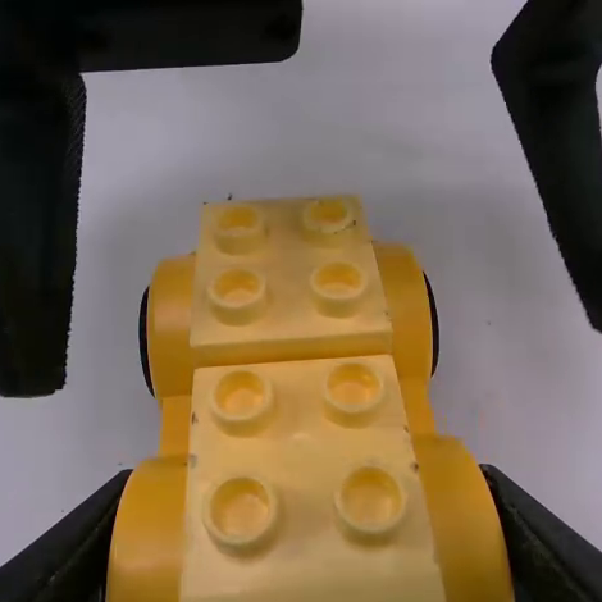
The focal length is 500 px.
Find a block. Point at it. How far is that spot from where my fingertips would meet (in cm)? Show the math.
Where the fingertips would meet: pixel (306, 497), depth ≈ 9.5 cm
Block: pixel (308, 518), depth ≈ 6.3 cm
Ahead = object depth − fingertip depth = 6.3 − 9.5 = -3.2 cm
Right of the fingertips ≈ 0.0 cm
Down from the fingertips ≈ -0.9 cm
Total distance = √(ahead² + right² + down²) = √((-3.2)² + 0.0² + (-0.9)²) = 3.3 cm
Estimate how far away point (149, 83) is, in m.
0.221
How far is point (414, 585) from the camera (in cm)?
5.9
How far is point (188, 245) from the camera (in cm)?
15.6
